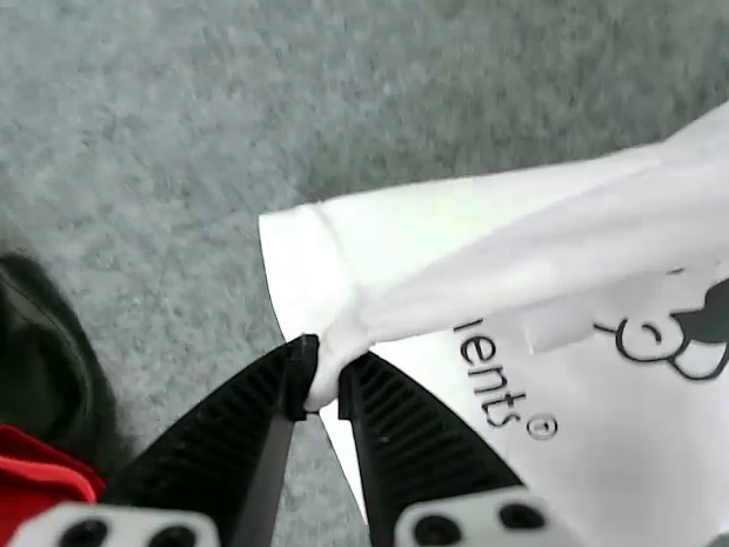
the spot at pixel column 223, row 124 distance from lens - 0.19 meters
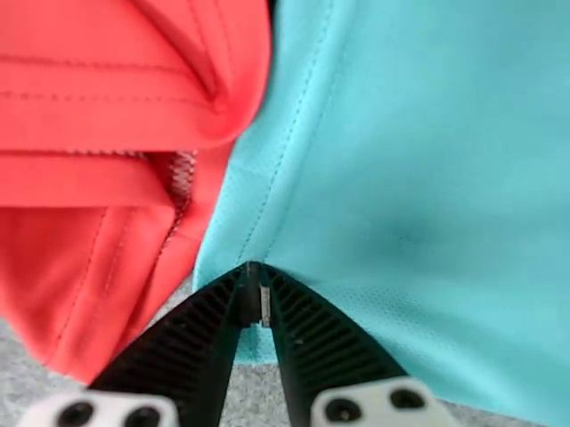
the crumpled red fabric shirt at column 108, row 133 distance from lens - 0.08 meters
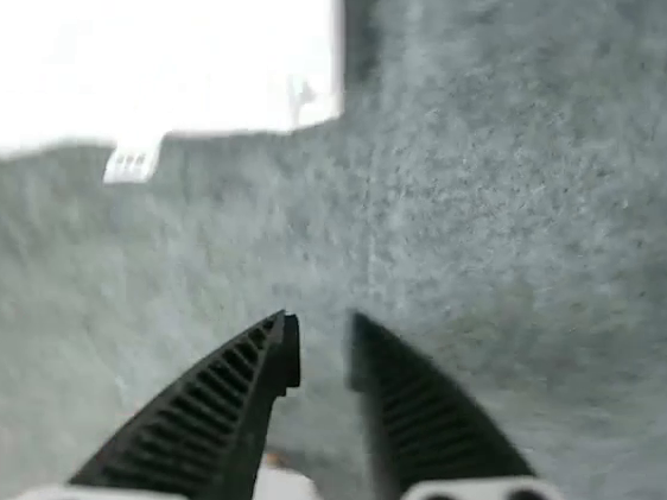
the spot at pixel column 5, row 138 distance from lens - 0.18 meters
